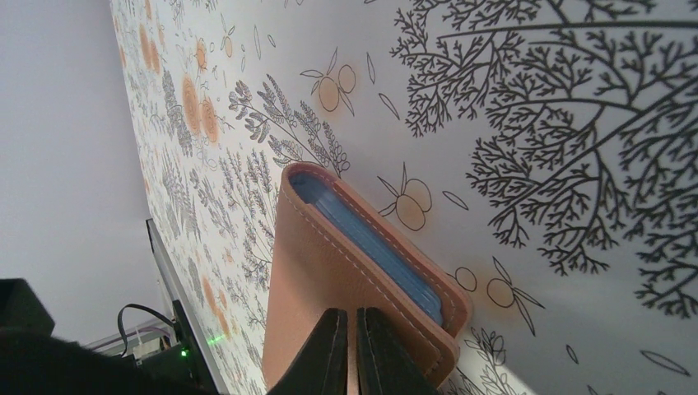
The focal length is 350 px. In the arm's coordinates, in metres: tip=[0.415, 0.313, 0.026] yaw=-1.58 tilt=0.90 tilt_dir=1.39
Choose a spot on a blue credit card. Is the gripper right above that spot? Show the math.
Blue credit card: pixel (311, 188)
Where the gripper would land: (405, 302)
Gap right in the picture ~ -0.033 m
Gap up in the picture ~ 0.030 m
Picture right, in the arm's axes = (cos(yaw), sin(yaw)) = (cos(-1.58), sin(-1.58)) = (-0.009, -1.000)
Picture up, in the arm's axes = (-sin(yaw), cos(yaw)) = (1.000, -0.009)
Move = gap right * picture right + gap up * picture up = -0.033 * (-0.009, -1.000) + 0.030 * (1.000, -0.009) = (0.030, 0.033) m
New position = tip + move = (0.415, 0.313) + (0.030, 0.033) = (0.445, 0.346) m
Distance to move = sqrt(0.030**2 + 0.033**2) = 0.045 m
Lined up (within 0.02 m)? 0.045 >= 0.02, so no
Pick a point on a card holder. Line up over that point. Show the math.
Card holder: pixel (347, 267)
Where the gripper would land: (405, 302)
Gap right in the picture ~ -0.006 m
Gap up in the picture ~ 0.015 m
Picture right, in the arm's axes = (cos(yaw), sin(yaw)) = (cos(-1.58), sin(-1.58)) = (-0.009, -1.000)
Picture up, in the arm's axes = (-sin(yaw), cos(yaw)) = (1.000, -0.009)
Move = gap right * picture right + gap up * picture up = -0.006 * (-0.009, -1.000) + 0.015 * (1.000, -0.009) = (0.015, 0.006) m
New position = tip + move = (0.415, 0.313) + (0.015, 0.006) = (0.430, 0.319) m
Distance to move = sqrt(0.015**2 + 0.006**2) = 0.016 m
Lined up already (within 0.02 m)? 0.016 < 0.02, so yes
